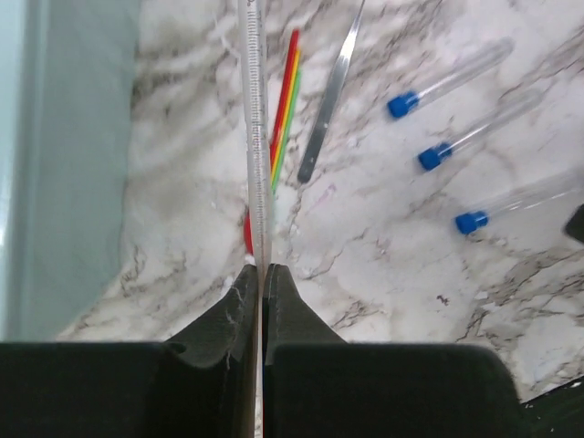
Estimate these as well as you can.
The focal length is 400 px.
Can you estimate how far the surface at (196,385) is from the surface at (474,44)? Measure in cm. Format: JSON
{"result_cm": 27.7}
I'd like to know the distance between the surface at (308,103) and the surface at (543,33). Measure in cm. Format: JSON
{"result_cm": 15.5}
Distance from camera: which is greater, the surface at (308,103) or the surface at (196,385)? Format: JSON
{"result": "surface at (308,103)"}
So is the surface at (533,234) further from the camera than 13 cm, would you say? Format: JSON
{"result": true}
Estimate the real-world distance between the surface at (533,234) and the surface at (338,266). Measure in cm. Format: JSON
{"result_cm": 13.1}
